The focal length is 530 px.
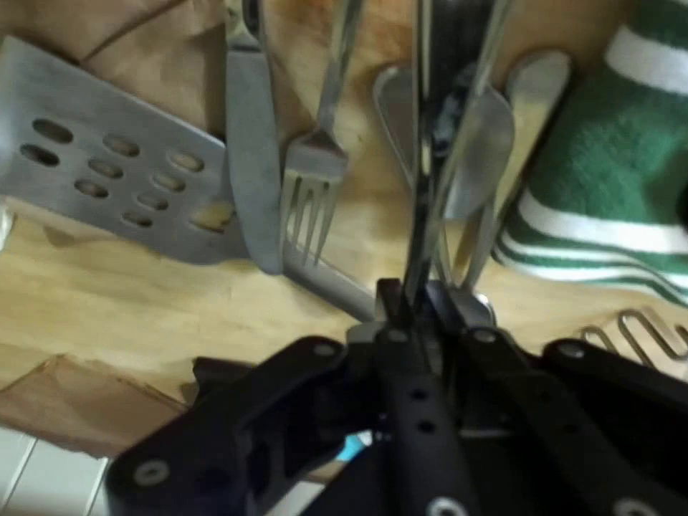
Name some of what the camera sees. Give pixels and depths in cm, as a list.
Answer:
- striped towel [625, 173]: 19.5 cm
- slotted spatula [100, 153]: 21.4 cm

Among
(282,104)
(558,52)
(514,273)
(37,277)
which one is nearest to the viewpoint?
(558,52)

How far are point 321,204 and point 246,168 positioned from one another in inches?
1.49

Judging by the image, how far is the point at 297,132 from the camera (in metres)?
0.212

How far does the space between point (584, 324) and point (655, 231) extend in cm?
9.9

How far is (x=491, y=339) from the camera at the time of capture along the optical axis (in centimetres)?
12.8

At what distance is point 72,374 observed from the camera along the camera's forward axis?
39.5 cm

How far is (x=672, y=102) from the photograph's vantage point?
0.170 meters

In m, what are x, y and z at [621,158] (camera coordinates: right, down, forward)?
(0.097, -0.035, 0.190)

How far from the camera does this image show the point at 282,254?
0.261m

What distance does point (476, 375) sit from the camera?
11.5 cm

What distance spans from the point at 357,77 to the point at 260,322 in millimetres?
177

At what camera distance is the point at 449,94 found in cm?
12.6

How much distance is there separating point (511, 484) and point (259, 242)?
7.29 inches

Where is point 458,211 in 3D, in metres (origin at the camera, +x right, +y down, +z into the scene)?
(0.047, -0.019, 0.223)

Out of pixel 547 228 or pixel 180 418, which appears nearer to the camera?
pixel 180 418

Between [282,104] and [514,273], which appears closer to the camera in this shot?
[282,104]

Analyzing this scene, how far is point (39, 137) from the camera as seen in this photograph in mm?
204
